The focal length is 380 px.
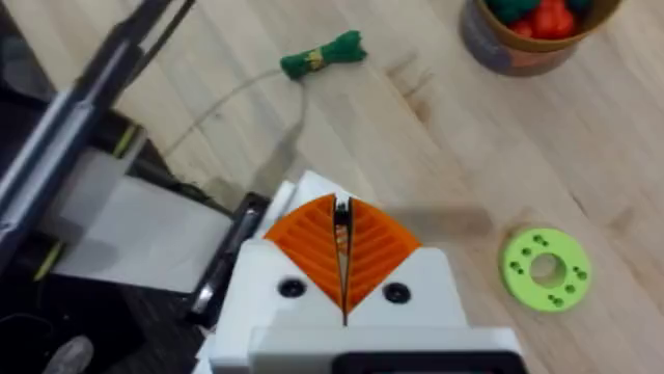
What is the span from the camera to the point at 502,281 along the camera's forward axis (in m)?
0.430

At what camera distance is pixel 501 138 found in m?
0.440

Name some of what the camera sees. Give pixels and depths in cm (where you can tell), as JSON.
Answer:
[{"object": "thin dark pin", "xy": [341, 212]}, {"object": "bucket", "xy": [508, 51], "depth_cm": 38.1}]

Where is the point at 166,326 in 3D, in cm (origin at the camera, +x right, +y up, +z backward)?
(-65.2, -55.7, -145.4)

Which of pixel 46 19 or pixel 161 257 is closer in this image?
pixel 161 257

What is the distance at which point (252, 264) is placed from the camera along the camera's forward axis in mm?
145

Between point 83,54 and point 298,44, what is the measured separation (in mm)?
282

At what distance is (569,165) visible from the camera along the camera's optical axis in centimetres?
43.3

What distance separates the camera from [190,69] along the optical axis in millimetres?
478

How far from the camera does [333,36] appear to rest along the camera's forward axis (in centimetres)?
46.3

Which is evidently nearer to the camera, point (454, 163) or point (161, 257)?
point (161, 257)

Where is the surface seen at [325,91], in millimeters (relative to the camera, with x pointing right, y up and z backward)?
(-14, 109, -461)

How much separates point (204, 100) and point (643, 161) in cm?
51.9

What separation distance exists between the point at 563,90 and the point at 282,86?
0.330 metres

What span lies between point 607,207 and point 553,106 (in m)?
0.128

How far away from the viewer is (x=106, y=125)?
6.75 inches

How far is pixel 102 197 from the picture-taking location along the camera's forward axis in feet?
0.622

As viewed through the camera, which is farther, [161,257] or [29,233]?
[161,257]
